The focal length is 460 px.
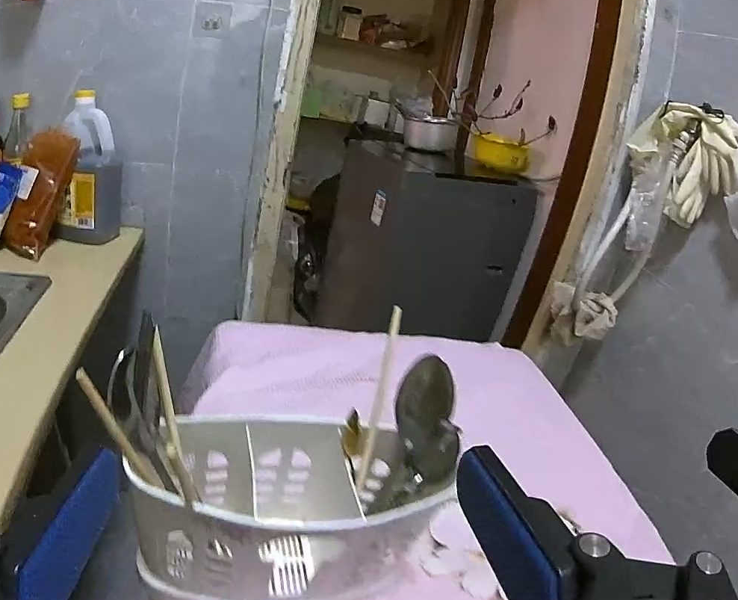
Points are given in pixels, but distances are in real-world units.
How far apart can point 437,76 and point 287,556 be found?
84.53 inches

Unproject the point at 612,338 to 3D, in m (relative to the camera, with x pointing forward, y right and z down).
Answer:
(1.033, 0.612, 0.086)

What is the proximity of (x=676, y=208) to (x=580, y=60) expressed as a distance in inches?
27.31

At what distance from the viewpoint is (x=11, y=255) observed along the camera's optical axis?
55.3 centimetres

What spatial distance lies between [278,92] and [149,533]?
70.2 cm

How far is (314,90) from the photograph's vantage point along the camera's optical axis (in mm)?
1809

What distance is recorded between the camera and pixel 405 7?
6.118 ft

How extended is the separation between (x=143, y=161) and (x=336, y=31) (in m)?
1.48

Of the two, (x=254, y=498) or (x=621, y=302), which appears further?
(x=621, y=302)

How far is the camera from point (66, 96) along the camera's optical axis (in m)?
0.60

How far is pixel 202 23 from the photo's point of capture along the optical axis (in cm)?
62.0

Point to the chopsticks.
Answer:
[379, 394]

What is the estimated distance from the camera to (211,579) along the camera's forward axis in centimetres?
22.0

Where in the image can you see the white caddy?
[289, 521]

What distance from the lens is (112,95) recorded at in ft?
2.07

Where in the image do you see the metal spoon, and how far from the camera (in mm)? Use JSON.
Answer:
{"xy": [427, 402], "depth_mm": 259}

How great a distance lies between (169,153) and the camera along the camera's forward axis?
2.325ft

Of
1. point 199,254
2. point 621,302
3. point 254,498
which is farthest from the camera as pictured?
point 621,302

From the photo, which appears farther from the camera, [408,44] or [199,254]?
[408,44]

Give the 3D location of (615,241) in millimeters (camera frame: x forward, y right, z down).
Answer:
(892, 540, -129)
